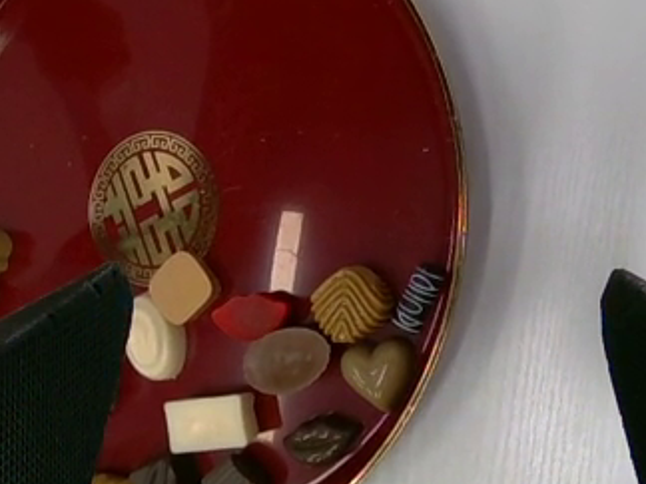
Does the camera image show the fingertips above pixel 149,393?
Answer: Yes.
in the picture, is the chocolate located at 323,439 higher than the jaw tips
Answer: No.
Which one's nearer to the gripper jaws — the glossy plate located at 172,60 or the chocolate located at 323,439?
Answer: The chocolate.
